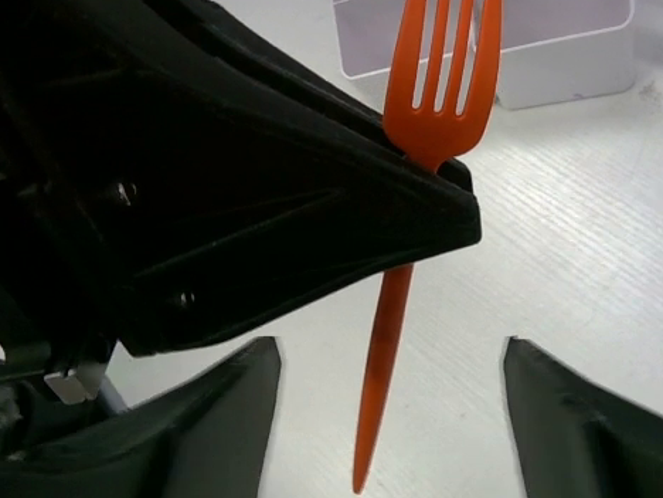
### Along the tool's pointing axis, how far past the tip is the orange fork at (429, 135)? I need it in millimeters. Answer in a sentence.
Along the tool axis, the orange fork at (429, 135) sits beyond the tool tip by 24 mm.

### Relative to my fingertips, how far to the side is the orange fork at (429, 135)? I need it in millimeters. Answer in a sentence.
With respect to the gripper tips, the lateral displacement of the orange fork at (429, 135) is 9 mm to the right.

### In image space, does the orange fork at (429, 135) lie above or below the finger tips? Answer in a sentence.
In the image, the orange fork at (429, 135) is above the finger tips.

